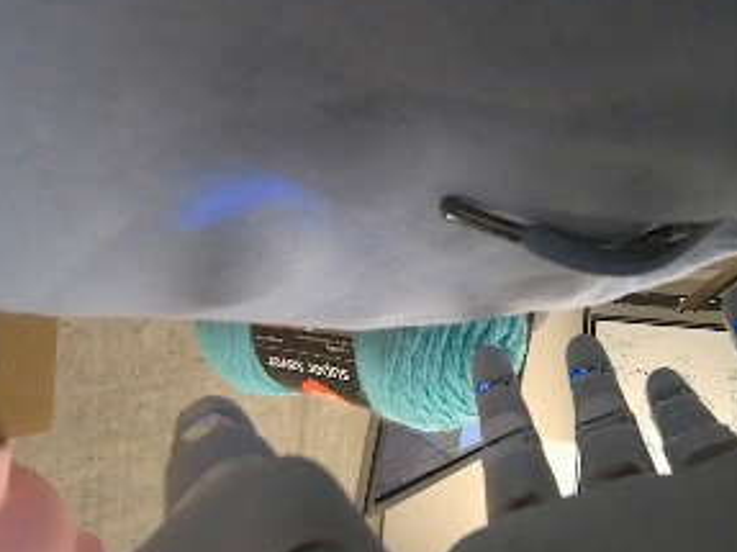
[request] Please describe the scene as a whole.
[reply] A large grey surface with a dark cord-like piece fills the upper part of the view, and grey mechanical fingers extend from the lower edge. Between them is a skein of teal yarn with a dark label. A screen and a whiteboard with markings appear in the background, and a pinkish shape is visible at the lower left.
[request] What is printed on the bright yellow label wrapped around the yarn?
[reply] The label is dark, not yellow; it reads "Super Saver".
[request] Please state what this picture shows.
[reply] The picture shows a skein of teal yarn with a dark label, partly hidden behind a large grey surface, with grey robotic fingers close to it.
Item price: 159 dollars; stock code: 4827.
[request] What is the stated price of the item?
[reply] 159 dollars.
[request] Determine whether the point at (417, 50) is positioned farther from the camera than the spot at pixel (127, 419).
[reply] No
